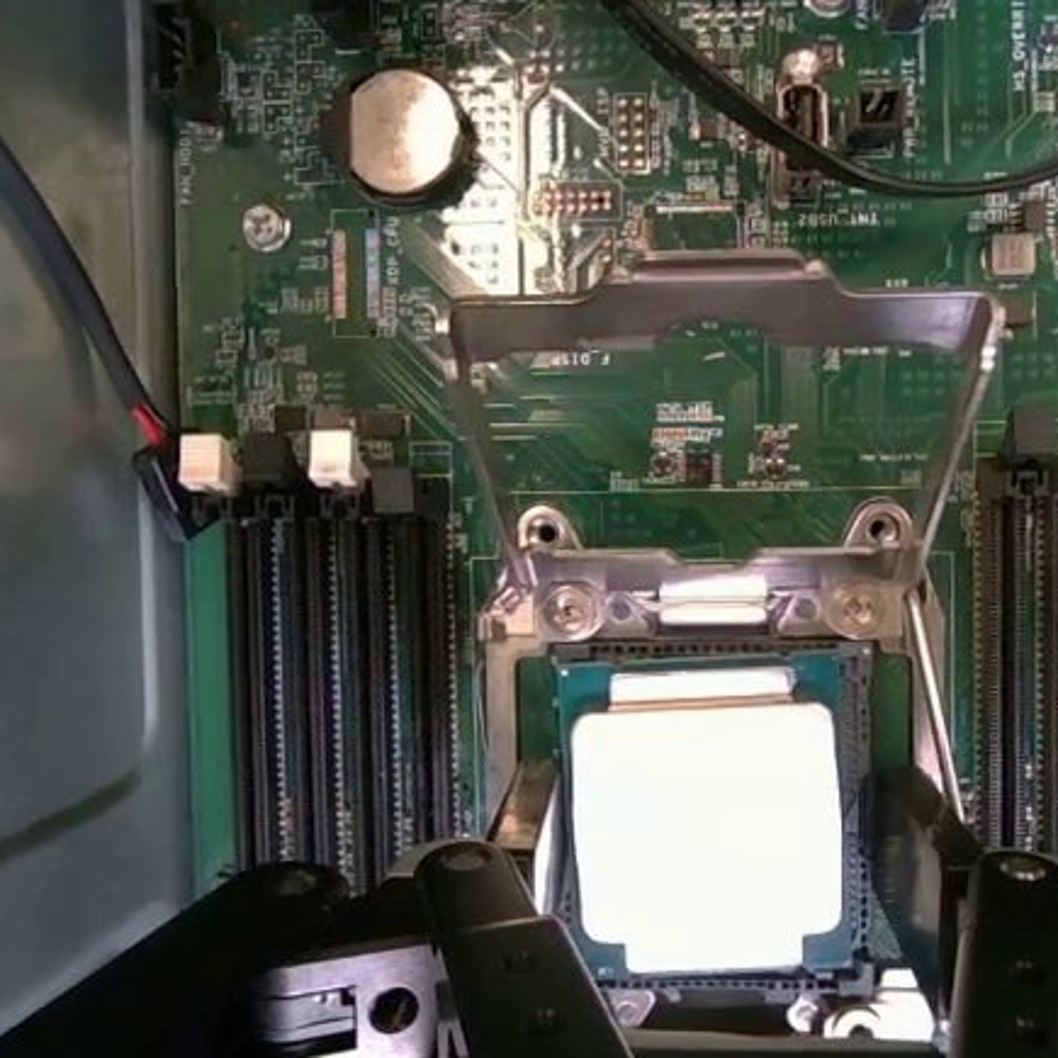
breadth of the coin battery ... 2.4 cm
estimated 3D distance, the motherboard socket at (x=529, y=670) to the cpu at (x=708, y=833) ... 4.0 cm
